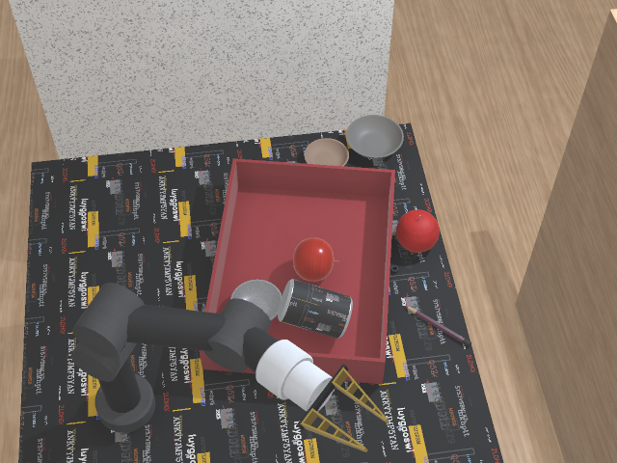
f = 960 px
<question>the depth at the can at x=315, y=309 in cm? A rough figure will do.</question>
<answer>157</answer>
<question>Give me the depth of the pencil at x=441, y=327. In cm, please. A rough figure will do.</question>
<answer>164</answer>
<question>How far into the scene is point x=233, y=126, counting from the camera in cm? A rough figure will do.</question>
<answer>225</answer>
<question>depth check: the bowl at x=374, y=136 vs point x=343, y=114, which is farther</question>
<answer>point x=343, y=114</answer>
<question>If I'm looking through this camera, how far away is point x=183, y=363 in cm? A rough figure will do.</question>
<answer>161</answer>
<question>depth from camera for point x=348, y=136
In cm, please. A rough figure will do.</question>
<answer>187</answer>
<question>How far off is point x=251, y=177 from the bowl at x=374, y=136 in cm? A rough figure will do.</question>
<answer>27</answer>
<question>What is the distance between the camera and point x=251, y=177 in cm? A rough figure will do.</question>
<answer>180</answer>
